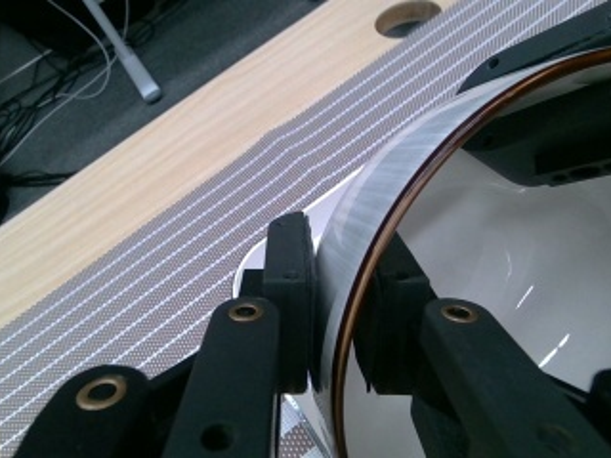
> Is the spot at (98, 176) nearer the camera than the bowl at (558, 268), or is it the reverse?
The bowl at (558, 268)
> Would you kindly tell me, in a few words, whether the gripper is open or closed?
Closed on a bowl's rim
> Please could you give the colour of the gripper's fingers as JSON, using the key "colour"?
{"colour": "black"}
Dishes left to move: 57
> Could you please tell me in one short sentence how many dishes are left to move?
There are 57 dishes left to move.
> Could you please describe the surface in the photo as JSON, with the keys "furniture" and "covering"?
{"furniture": "light wooden table", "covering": "striped woven mat"}
